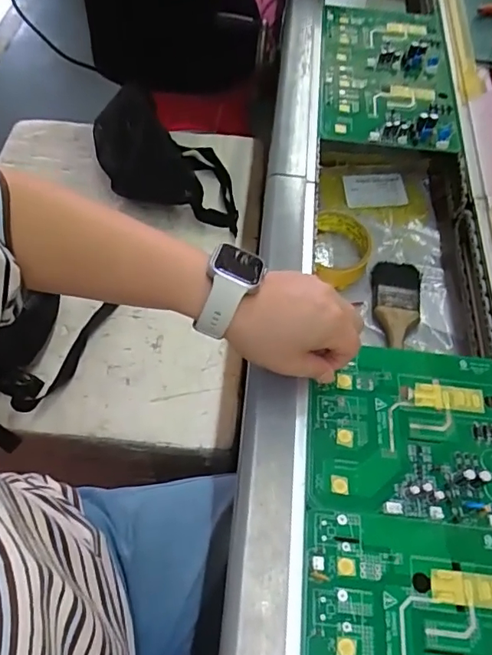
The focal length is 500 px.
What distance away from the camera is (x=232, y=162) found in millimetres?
880

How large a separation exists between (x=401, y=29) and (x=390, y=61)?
0.089 meters

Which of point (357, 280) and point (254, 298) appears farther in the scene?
point (357, 280)

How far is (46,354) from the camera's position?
645mm

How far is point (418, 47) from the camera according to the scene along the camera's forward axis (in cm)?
64.6

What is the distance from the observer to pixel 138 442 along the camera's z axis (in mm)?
608

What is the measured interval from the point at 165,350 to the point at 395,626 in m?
0.429

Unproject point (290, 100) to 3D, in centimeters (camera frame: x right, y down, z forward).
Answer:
(5.2, -26.3, 59.2)

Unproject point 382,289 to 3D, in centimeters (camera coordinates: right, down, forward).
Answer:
(14.6, -4.1, 55.1)

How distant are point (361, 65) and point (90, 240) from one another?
0.473 metres

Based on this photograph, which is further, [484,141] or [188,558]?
[484,141]

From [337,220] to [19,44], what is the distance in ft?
5.783

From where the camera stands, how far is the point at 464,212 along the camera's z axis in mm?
538

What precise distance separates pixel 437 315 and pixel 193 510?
0.327 m

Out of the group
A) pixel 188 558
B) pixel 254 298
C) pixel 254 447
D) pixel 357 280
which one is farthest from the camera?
pixel 357 280

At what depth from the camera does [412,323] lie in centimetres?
53.4

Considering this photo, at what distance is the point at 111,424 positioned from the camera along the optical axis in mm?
612

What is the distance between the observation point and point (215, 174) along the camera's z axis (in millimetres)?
821

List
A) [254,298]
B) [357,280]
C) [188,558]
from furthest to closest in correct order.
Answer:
[357,280] → [188,558] → [254,298]

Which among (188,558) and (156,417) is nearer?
(188,558)

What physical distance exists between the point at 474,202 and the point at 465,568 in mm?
352

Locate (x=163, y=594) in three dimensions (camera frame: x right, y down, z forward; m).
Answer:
(-0.075, 0.242, 0.451)

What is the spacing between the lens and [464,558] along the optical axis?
35.2 centimetres
